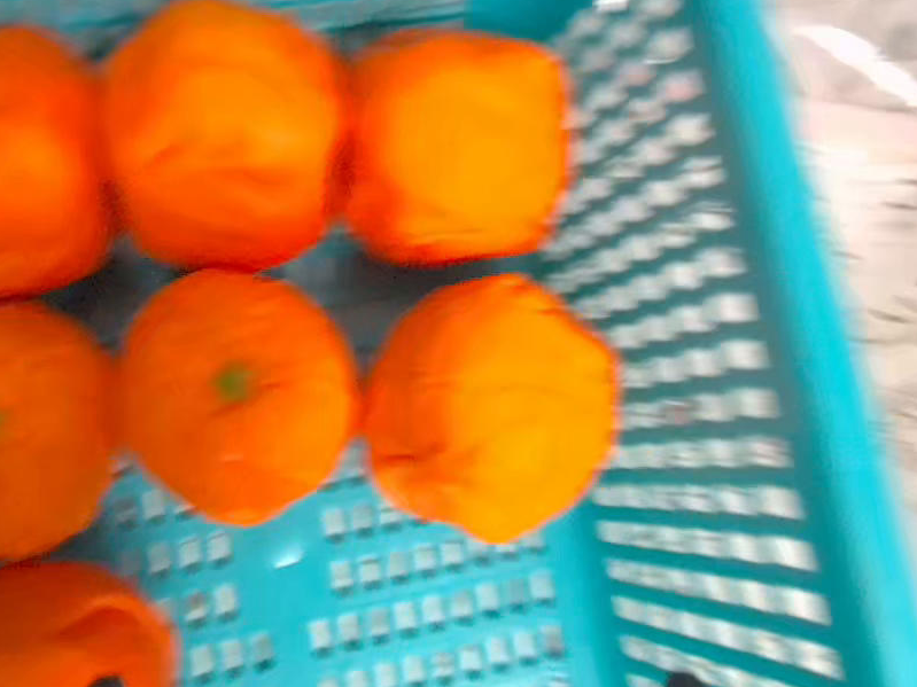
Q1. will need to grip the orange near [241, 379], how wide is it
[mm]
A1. 63 mm

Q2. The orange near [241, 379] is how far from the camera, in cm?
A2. 19.8 cm

